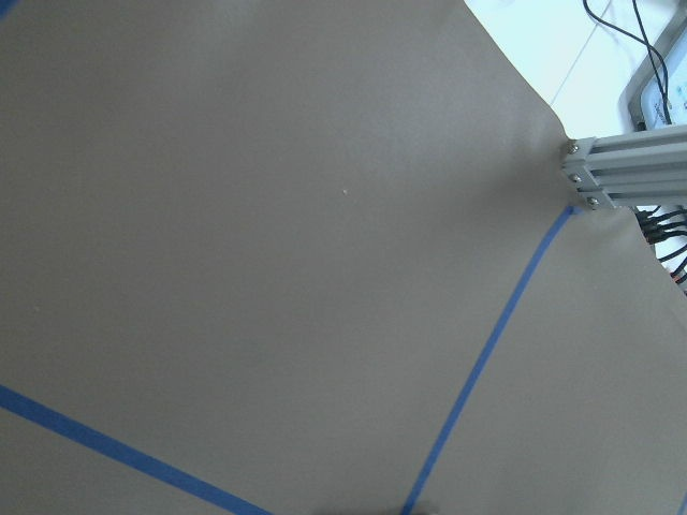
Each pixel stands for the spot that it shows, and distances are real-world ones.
The distance separating the spot at pixel [320, 335] and the spot at pixel [484, 282] is roughly sixteen centimetres.
From where the picture was taken, the spot at pixel [436, 424] is about forty-one centimetres away.
The actual distance between the spot at pixel [527, 462] and the spot at pixel [436, 424] is close to twelve centimetres.
The estimated depth of the spot at pixel [527, 462] from the camera is forty-six centimetres.
The spot at pixel [484, 282] sits forty-two centimetres from the camera.
From the spot at pixel [208, 447] to the spot at pixel [642, 326] it is forty-six centimetres.
Checking the spot at pixel [642, 326] against the spot at pixel [320, 335], the farther from the camera turns out to be the spot at pixel [642, 326].
